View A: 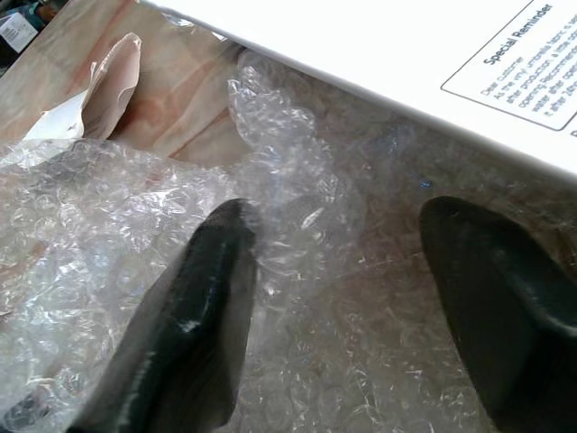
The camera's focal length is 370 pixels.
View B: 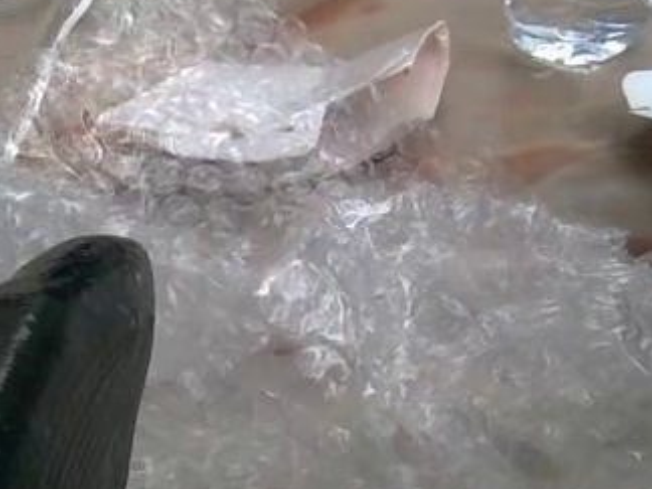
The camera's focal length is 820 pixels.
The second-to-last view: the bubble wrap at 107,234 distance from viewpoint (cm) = 12.0
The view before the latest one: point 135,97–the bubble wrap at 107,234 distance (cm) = 14.1
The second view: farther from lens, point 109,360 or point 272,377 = point 272,377
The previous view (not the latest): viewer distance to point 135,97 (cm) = 23.0
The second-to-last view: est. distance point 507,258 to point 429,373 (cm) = 3.7
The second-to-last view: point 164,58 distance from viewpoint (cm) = 23.8
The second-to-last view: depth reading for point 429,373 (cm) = 8.5
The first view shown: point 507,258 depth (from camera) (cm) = 6.3
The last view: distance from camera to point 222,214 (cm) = 19.4
